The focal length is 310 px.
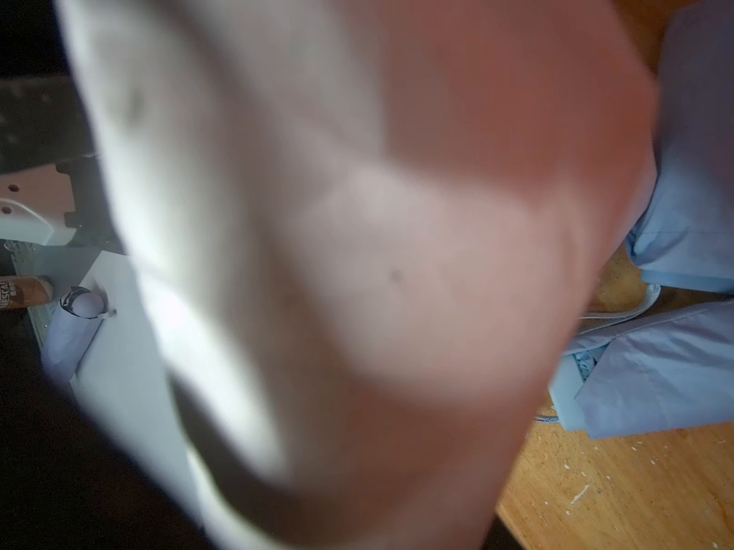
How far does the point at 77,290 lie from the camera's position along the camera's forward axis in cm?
49.1

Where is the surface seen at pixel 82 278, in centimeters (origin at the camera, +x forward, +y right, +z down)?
(53.9, -52.1, 0.7)

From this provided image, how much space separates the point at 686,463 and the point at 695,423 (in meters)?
0.06

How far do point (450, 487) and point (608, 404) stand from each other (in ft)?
0.62

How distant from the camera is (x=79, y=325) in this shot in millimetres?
493

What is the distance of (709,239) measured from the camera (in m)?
0.19

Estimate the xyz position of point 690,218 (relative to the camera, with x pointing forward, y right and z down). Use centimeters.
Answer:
(19.3, 19.3, -3.1)

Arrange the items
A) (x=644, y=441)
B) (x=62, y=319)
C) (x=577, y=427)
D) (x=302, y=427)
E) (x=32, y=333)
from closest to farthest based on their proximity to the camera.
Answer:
(x=302, y=427) < (x=577, y=427) < (x=644, y=441) < (x=62, y=319) < (x=32, y=333)

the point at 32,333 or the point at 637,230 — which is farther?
the point at 32,333

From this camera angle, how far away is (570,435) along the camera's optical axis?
0.844 feet

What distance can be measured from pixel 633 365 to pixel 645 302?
0.163 ft

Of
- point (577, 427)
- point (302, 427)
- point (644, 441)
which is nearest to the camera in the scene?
point (302, 427)

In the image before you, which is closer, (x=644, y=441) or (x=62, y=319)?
(x=644, y=441)

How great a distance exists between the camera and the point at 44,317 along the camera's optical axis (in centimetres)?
59.3

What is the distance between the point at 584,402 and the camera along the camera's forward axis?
0.678 ft

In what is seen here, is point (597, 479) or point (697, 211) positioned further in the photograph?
point (597, 479)

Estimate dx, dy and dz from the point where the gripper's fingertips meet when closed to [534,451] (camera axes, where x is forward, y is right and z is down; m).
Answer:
(0.171, 0.143, 0.089)

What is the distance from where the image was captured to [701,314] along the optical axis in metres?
0.19

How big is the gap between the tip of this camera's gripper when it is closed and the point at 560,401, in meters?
0.19

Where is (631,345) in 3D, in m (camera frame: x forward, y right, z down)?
(0.201, 0.164, 0.041)

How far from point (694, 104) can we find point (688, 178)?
4.1cm

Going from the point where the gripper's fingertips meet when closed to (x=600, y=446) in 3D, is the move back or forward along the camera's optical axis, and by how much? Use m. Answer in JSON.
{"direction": "forward", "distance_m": 0.154}

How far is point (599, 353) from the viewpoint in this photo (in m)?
0.21

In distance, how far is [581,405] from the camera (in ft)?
0.68

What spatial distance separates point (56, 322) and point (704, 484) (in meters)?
0.80

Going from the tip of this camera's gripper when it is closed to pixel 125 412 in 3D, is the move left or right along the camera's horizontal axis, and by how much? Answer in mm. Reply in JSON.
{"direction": "left", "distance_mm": 406}

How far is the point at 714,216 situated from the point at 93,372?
80.9 centimetres
